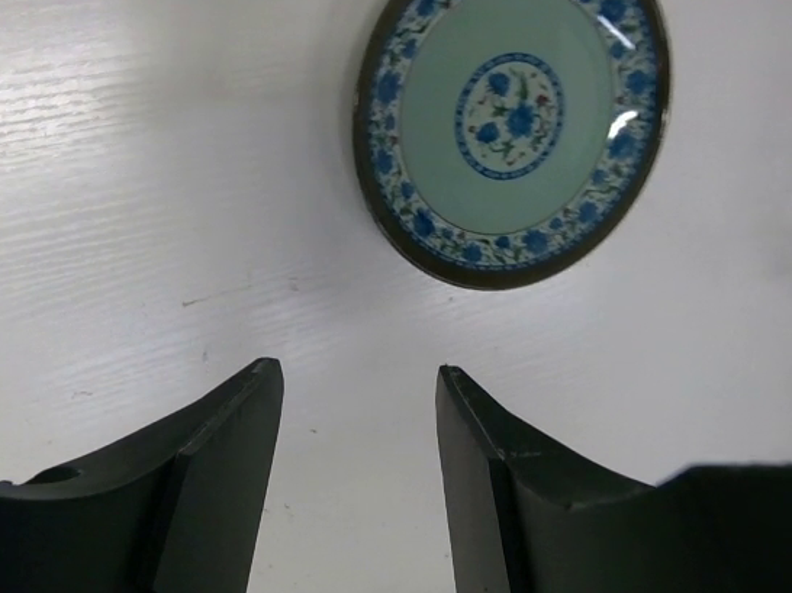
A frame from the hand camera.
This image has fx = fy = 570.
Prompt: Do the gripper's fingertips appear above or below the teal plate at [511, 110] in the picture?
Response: below

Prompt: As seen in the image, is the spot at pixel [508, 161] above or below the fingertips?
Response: above

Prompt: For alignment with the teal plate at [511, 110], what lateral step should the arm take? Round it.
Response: 6 cm right

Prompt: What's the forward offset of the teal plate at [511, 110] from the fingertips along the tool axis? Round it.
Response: 14 cm

